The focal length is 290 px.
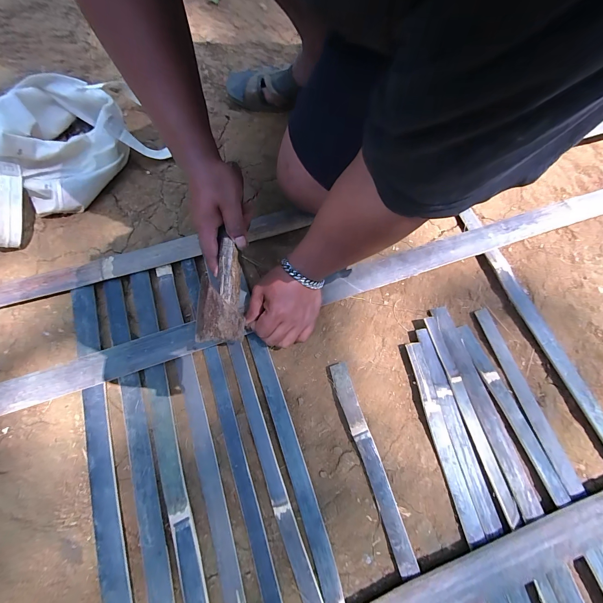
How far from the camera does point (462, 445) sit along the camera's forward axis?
16.09 inches

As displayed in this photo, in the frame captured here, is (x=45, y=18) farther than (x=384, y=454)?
Yes

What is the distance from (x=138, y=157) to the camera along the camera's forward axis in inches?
22.22

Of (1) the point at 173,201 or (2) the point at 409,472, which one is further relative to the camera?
(1) the point at 173,201

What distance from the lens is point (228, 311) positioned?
351 millimetres

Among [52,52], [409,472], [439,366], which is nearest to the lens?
[409,472]

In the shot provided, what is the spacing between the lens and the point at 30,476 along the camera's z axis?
38.4cm

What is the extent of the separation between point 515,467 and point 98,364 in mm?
602

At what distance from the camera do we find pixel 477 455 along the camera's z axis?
15.88 inches

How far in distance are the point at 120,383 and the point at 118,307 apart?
4.78 inches

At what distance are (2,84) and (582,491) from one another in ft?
3.988

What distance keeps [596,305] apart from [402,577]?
1.689 feet

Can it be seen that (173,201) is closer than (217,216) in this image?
No

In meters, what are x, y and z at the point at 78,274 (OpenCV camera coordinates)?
(-0.356, -0.044, 0.461)

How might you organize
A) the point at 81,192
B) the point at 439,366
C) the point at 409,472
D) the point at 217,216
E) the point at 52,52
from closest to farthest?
the point at 217,216 < the point at 409,472 < the point at 439,366 < the point at 81,192 < the point at 52,52

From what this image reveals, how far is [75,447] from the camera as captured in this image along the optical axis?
0.398 meters

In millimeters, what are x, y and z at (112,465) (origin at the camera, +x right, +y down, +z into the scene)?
(-252, 219, 386)

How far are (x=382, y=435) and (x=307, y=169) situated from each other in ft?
1.279

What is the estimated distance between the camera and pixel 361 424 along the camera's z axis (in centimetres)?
41.0

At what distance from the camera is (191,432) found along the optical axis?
0.405 meters

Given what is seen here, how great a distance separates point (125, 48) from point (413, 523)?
25.54 inches

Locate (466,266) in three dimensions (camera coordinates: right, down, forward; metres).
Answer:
(0.294, -0.063, 0.516)

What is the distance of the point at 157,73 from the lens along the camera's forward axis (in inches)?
12.15
